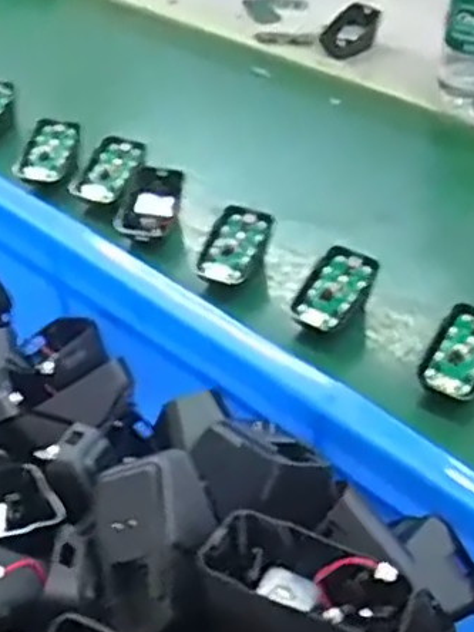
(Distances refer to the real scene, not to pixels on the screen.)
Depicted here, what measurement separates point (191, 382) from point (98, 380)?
0.047 m

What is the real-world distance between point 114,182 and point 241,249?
0.513 ft

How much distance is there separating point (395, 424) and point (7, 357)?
0.233m

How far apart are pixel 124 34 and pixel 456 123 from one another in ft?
1.516

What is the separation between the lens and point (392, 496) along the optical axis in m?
0.361

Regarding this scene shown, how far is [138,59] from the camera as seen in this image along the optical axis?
3.632 ft

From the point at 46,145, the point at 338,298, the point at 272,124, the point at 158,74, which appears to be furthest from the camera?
the point at 158,74

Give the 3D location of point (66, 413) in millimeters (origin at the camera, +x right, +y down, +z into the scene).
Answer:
(-85, 48, 425)

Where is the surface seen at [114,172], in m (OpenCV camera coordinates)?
(-0.106, -0.123, 0.753)

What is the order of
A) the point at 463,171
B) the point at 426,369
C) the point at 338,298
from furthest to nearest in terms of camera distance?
1. the point at 463,171
2. the point at 338,298
3. the point at 426,369

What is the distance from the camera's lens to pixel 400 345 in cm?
98.6

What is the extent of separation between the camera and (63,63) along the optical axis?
3.981ft

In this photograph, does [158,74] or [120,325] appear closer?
[120,325]

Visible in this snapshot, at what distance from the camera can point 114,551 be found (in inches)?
12.12

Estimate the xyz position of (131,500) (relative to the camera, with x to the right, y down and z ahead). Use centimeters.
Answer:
(-3.8, 6.7, 31.2)

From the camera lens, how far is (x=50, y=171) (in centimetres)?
77.0

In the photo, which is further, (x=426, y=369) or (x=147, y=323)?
(x=426, y=369)

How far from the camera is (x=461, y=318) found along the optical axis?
59.5 centimetres

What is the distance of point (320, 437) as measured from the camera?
1.240 ft

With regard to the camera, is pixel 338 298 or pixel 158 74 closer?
pixel 338 298

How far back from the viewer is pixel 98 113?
1.212m

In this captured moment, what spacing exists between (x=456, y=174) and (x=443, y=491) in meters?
0.597

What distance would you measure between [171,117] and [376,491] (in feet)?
2.670
